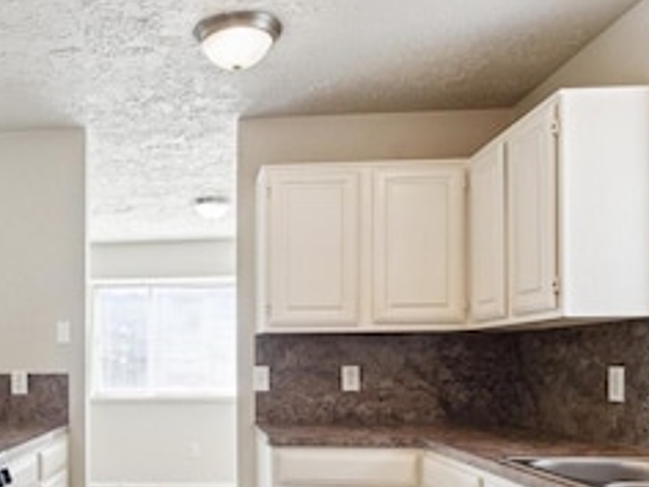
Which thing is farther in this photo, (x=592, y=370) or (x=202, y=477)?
(x=202, y=477)

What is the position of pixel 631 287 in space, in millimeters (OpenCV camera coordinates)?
(909, 177, 2582)

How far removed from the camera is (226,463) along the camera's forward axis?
248 inches

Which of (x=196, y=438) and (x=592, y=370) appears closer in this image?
(x=592, y=370)

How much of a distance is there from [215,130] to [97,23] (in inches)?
52.7

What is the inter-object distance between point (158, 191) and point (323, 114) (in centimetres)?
167

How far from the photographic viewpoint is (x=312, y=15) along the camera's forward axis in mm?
2647

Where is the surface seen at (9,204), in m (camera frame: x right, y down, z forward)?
(-1.65, -0.22, 3.37)

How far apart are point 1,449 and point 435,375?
7.05 ft

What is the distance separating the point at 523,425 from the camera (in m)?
3.46

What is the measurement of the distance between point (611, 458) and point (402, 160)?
1602 millimetres

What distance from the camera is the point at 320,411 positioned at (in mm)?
3433

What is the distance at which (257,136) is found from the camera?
3628mm

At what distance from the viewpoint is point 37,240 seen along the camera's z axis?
3.36 metres

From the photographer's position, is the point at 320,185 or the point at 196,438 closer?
the point at 320,185

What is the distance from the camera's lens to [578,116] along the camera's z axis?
2652mm

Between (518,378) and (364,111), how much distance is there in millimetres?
1470

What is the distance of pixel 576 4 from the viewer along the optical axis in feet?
9.32

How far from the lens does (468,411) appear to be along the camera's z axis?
11.6 feet

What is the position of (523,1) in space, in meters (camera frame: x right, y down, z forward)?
(0.59, -0.77, 2.77)

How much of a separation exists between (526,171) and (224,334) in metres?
4.19
